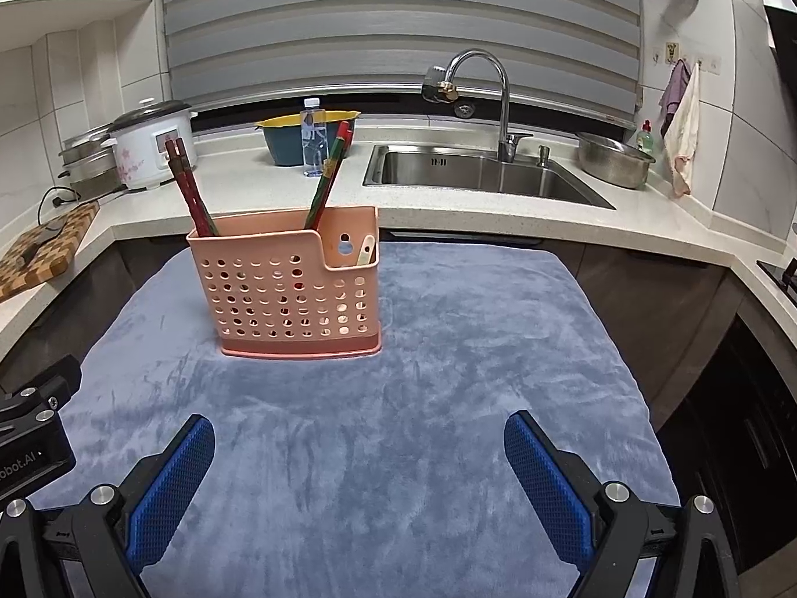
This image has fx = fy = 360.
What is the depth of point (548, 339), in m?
0.38
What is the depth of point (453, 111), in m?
1.02
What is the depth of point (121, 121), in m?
0.70
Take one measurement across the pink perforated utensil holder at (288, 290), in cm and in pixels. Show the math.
Actual size ≈ 15.7 cm
Opposite edges: (281, 210), (289, 358)
Apparent size = sqrt((289 - 281)^2 + (358 - 210)^2) = 148 px
